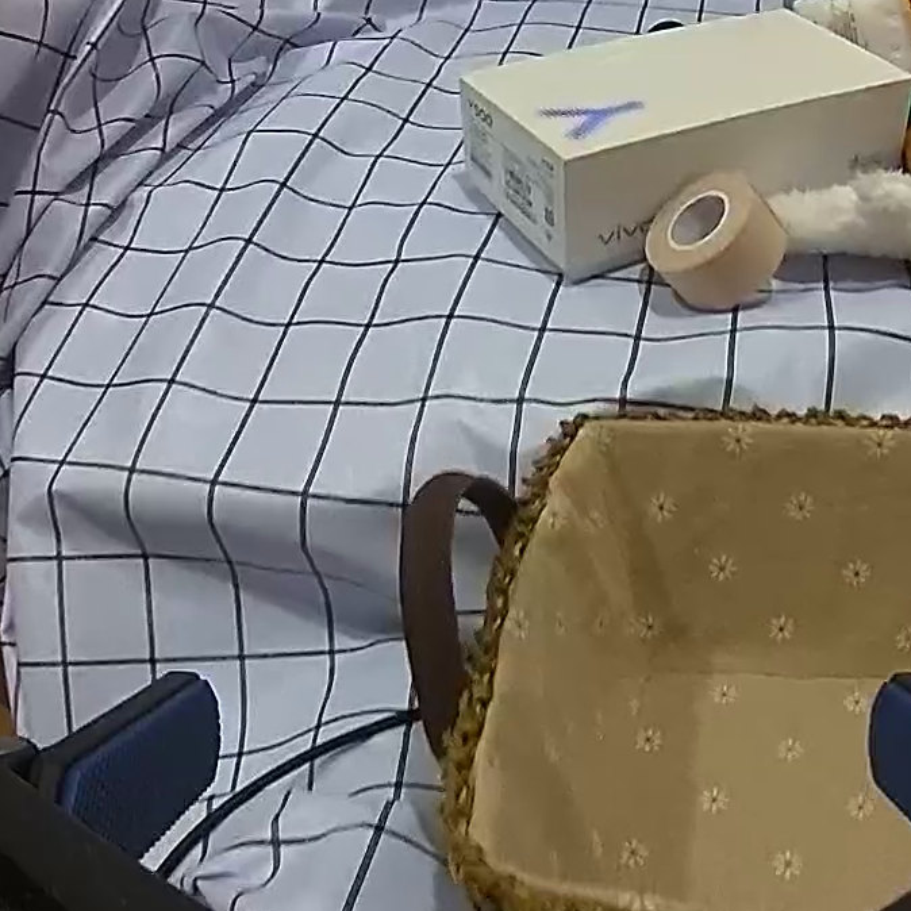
<question>A vertical line starts at the photo's centre and slides sideways. To cross the tape roll before reaching a side edge, which way should it slide, left or right?</question>
<answer>right</answer>
<question>Suppose a toy car drives from the white box seen at (677, 135) straight to the photo's right side. Does it have to cross the middle of the photo?</question>
<answer>no</answer>
